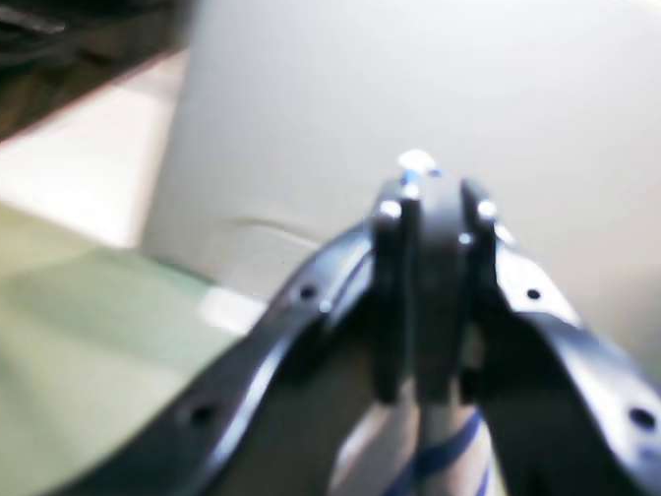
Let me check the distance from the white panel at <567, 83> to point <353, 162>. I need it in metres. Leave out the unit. 0.214
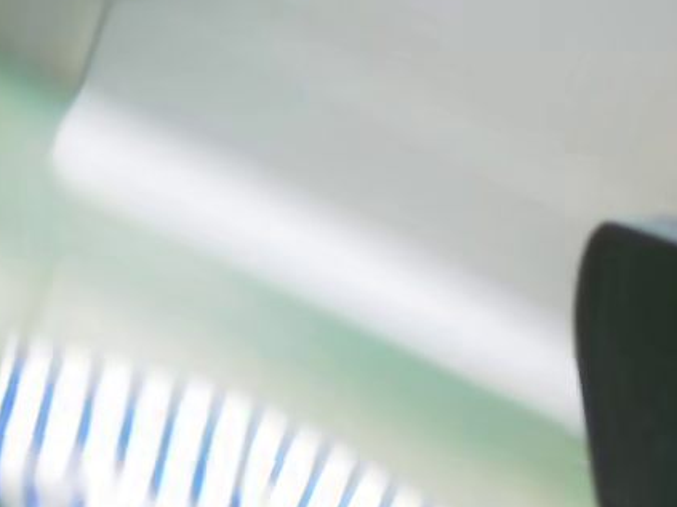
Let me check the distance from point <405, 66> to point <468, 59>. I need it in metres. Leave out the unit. 0.031
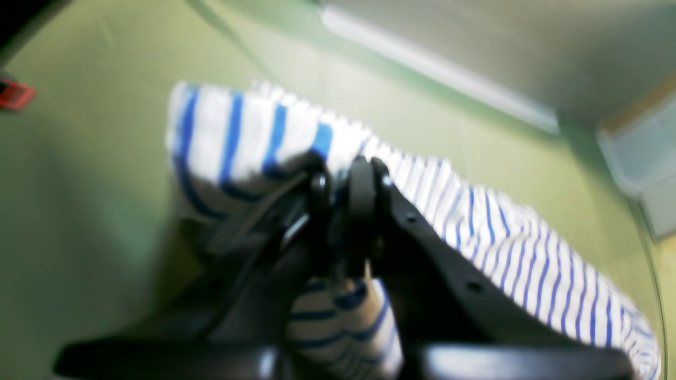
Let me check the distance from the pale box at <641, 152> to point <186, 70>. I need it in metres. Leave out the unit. 0.828
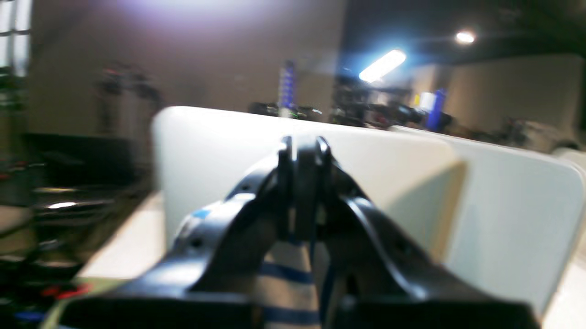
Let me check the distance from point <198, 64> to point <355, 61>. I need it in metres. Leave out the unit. 1.787
